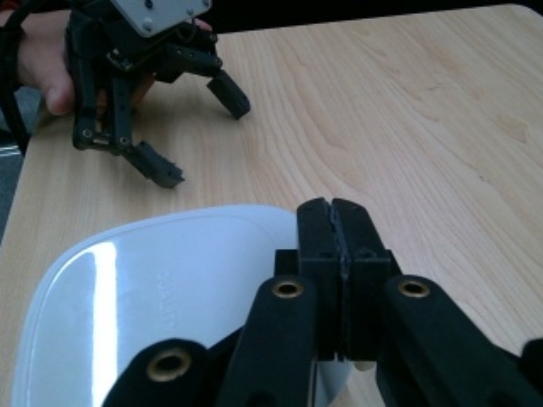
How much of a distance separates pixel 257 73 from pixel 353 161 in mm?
153

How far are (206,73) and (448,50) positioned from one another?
0.925 ft

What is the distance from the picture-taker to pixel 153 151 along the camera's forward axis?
263 mm

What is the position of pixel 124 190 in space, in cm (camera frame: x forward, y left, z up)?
(28.9, 11.1, 1.0)

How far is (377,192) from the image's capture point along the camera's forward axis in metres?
0.279

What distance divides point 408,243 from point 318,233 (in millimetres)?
179

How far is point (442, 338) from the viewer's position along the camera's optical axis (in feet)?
0.184

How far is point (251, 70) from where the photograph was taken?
0.386m

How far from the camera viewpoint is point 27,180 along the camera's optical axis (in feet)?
0.981

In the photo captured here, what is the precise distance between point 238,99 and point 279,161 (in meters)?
0.068

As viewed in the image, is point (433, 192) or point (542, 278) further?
point (433, 192)

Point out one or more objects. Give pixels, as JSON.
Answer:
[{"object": "white lid", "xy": [150, 289]}]

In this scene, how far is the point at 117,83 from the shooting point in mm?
261

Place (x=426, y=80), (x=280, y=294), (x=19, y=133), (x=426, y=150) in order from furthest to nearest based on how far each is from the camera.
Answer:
1. (x=426, y=80)
2. (x=19, y=133)
3. (x=426, y=150)
4. (x=280, y=294)

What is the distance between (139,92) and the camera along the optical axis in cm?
29.9

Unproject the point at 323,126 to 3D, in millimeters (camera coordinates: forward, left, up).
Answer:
(328, -47, 69)

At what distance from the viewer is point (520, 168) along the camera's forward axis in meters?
0.290

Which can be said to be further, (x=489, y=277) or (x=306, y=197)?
(x=306, y=197)
